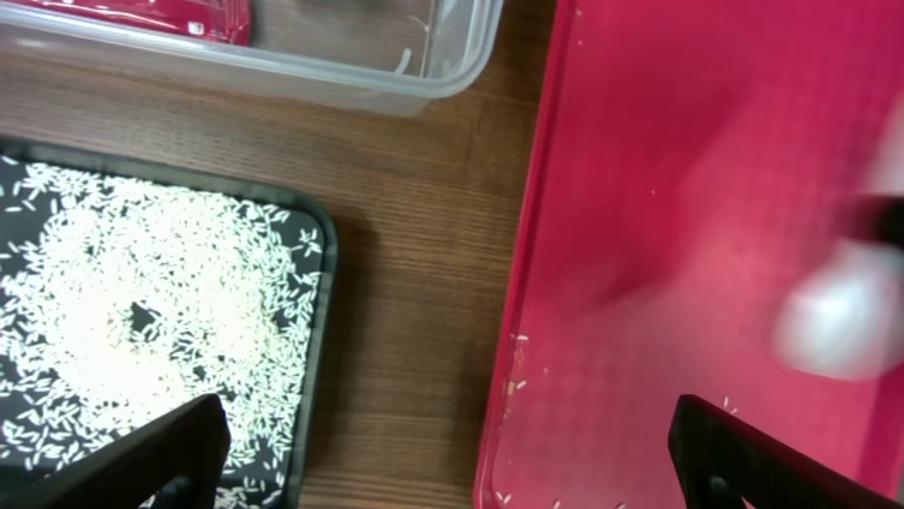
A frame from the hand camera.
The three-part move needed to put the fingertips on the black tray seen at (26, 150) is 19.7 cm to the left, 2.3 cm up and 13.9 cm forward.
To line the gripper up with the red tray seen at (716, 98), it should move 15.9 cm to the right and 3.7 cm up.
The camera is separated from the red tray seen at (716, 98) by 27.5 cm.
